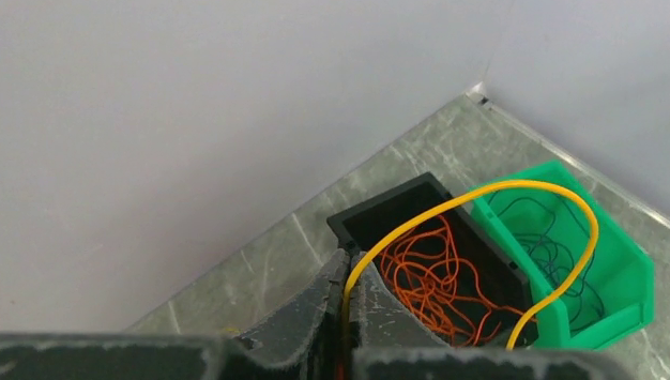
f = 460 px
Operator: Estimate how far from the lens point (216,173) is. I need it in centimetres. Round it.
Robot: It's 39 cm away.
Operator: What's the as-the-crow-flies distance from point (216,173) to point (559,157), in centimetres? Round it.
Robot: Best guess: 44 cm.
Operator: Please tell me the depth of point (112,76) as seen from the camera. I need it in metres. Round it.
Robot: Depth: 0.28 m.
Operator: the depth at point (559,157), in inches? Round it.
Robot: 23 in.
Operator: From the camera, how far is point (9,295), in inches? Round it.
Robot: 12 in or so.
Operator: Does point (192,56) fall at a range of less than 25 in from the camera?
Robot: Yes
